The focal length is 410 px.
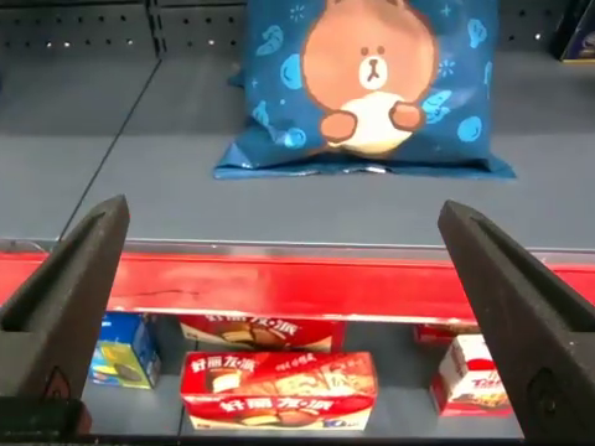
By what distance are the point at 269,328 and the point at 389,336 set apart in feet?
0.64

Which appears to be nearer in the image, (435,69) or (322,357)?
(435,69)

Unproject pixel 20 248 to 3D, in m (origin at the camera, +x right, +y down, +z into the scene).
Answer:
(-0.184, 0.017, 0.257)

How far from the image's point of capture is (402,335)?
2.163ft

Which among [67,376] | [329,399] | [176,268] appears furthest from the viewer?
[329,399]

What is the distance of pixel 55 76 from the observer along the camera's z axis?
0.42 meters

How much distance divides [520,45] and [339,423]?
505 mm

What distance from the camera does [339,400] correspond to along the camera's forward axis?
512mm

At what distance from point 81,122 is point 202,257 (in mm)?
207

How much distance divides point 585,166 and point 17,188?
1.413 ft

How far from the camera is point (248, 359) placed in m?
0.53

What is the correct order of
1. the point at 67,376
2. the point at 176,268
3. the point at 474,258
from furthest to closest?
1. the point at 176,268
2. the point at 474,258
3. the point at 67,376

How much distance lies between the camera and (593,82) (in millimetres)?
429

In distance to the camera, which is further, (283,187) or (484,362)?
(484,362)

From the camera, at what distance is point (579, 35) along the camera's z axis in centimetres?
44.4

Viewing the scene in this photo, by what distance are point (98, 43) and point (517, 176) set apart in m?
0.45

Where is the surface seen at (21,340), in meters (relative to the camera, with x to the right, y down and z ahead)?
(-0.050, 0.021, 0.070)

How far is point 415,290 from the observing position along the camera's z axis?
264 millimetres

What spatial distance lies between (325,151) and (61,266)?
229 millimetres

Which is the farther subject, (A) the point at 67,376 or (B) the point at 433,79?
(B) the point at 433,79

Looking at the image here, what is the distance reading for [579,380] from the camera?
0.07 m

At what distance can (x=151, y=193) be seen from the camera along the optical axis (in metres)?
0.29

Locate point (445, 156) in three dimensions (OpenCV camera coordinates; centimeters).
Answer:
(10.6, -4.8, 30.6)
